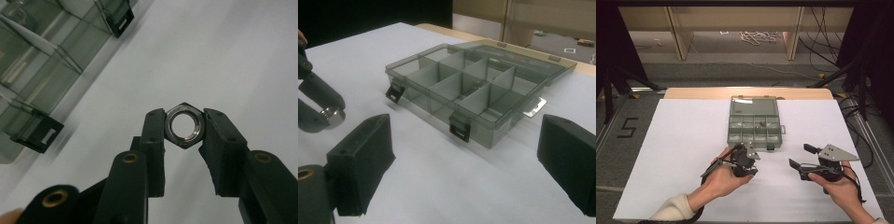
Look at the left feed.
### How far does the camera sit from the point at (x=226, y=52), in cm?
The point at (x=226, y=52) sits about 17.9cm away.

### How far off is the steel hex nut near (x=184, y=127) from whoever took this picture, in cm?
Close to 16.6cm.

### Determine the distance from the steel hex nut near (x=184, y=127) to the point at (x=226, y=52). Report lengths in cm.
Around 8.0cm, point to point.

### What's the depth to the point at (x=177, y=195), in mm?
Somewhere near 153mm.

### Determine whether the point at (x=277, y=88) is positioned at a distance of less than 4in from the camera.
no

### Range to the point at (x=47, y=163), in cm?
Maybe 17.5cm.

